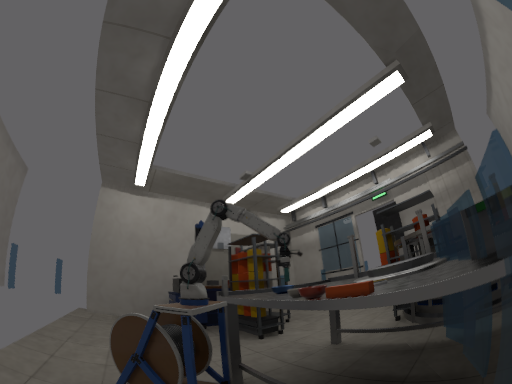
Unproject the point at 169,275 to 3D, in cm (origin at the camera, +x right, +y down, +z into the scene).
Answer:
(-220.3, 212.7, 464.6)

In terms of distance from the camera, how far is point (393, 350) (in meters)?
1.281

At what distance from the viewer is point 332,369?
129.6cm

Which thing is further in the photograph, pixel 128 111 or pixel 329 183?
pixel 329 183

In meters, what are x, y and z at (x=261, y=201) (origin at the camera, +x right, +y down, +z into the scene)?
(0.168, 0.290, 6.302)

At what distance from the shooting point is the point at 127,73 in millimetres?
2043

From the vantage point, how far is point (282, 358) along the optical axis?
178.0 cm

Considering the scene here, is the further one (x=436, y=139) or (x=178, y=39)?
(x=436, y=139)

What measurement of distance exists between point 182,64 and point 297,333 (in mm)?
4152

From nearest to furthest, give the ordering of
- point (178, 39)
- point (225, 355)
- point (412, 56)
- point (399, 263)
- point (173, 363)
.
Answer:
point (173, 363) < point (399, 263) < point (225, 355) < point (178, 39) < point (412, 56)

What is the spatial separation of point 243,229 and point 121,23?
19.854ft

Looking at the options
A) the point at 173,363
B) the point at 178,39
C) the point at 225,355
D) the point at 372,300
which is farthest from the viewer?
the point at 178,39

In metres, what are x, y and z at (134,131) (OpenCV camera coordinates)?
(-2.123, -1.057, 3.070)

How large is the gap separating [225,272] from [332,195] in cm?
400.9

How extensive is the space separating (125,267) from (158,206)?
188.9 centimetres

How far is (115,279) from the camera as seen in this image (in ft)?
12.498

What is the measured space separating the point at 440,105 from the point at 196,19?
4318mm

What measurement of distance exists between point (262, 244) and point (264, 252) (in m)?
0.182

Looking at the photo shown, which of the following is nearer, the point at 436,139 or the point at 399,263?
the point at 399,263

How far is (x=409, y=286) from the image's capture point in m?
0.530

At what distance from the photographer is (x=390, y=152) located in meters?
3.905

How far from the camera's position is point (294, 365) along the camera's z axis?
60.83 inches

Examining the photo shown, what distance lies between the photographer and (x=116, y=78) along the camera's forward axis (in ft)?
6.756
